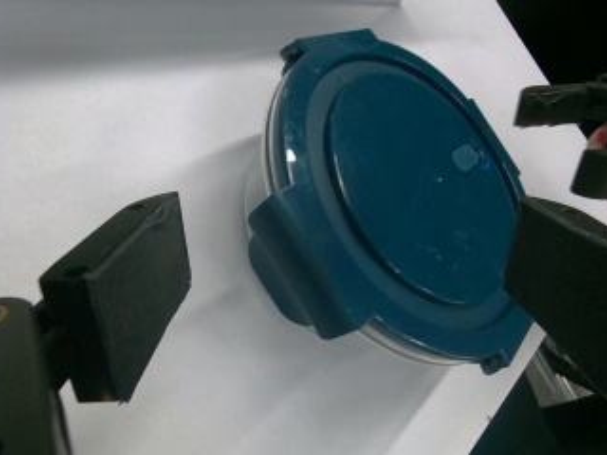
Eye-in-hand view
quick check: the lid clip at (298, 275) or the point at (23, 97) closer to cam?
It looks like the lid clip at (298, 275) is nearer.

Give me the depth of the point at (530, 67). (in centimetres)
Looks like 49.1 cm.

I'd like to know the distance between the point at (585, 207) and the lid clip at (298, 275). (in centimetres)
approx 40.8 cm

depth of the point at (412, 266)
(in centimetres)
It's about 14.6 cm away.

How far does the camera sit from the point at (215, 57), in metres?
Around 0.227 m.

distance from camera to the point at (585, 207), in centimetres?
Around 41.3 cm.

